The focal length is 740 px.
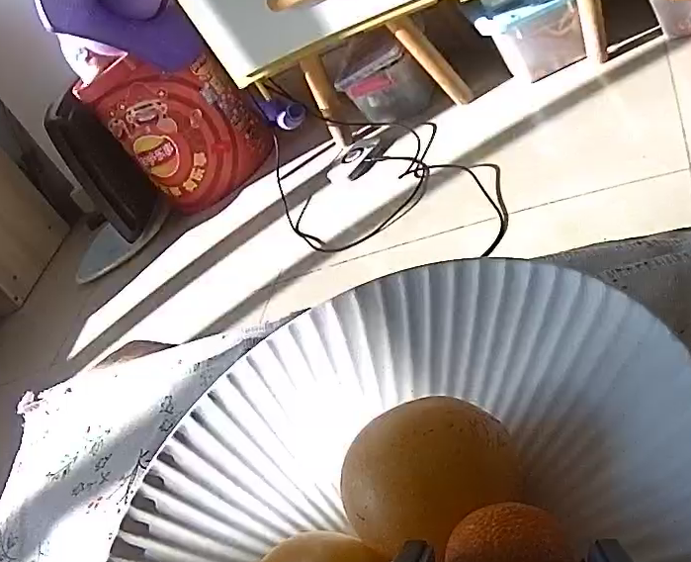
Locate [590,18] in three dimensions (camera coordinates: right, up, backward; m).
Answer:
(0.332, 0.388, -0.974)

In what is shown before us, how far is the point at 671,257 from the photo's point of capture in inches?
9.57

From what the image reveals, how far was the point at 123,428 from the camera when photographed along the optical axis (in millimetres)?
363

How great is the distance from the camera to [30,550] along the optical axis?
0.34 metres

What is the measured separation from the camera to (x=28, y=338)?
1.52 metres

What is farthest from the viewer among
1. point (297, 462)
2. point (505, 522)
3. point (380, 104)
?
point (380, 104)

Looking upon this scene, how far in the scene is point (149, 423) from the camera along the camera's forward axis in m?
0.35

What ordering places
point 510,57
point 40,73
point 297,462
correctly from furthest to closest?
point 40,73, point 510,57, point 297,462

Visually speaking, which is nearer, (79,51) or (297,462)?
(297,462)

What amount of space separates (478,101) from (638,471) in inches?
40.08

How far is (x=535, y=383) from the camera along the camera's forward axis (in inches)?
8.31

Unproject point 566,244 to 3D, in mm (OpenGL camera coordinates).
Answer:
(239, 42, -778)

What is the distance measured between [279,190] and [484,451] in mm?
1044

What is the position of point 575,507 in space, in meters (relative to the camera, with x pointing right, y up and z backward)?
(0.060, -0.059, -0.181)

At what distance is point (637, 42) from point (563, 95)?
152 millimetres

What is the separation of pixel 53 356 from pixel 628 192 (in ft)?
3.58

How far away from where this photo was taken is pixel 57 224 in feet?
6.09

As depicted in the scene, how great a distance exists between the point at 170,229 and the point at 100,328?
24.8 centimetres

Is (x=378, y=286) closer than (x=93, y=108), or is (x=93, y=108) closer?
(x=378, y=286)

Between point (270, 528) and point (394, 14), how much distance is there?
92.3cm

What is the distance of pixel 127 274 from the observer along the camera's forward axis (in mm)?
1405

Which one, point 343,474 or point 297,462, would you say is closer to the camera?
point 343,474

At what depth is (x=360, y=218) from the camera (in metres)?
1.05
